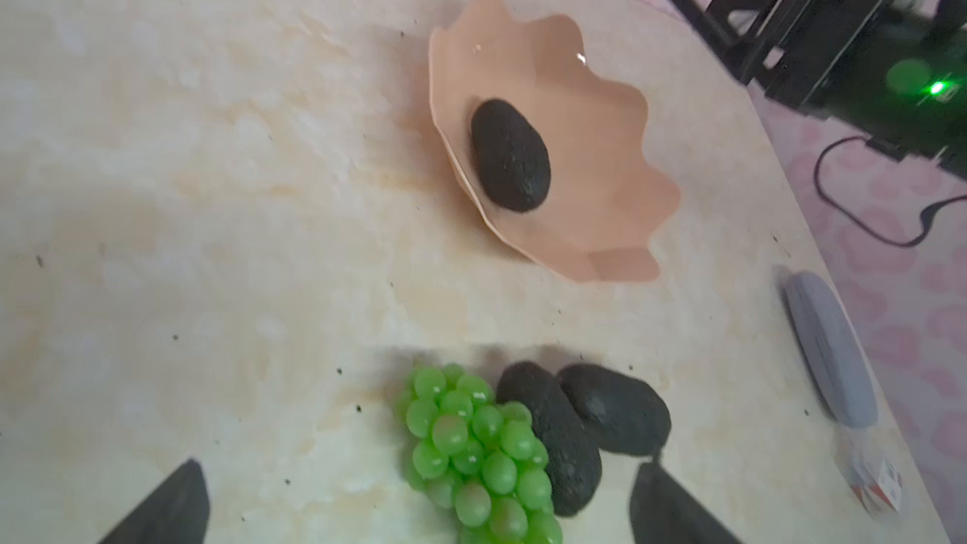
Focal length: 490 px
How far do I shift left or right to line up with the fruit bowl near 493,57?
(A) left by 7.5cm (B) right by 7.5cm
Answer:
(B) right by 7.5cm
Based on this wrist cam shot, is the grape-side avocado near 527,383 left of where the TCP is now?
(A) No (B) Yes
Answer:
(A) No
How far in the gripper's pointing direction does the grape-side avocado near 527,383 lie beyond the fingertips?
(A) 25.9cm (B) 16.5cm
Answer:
(B) 16.5cm
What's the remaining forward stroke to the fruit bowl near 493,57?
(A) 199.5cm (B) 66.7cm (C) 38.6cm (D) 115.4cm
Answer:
(C) 38.6cm
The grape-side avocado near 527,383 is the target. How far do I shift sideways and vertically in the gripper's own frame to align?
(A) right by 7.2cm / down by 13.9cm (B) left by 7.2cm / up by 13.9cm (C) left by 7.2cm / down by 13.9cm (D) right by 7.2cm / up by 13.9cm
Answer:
(A) right by 7.2cm / down by 13.9cm
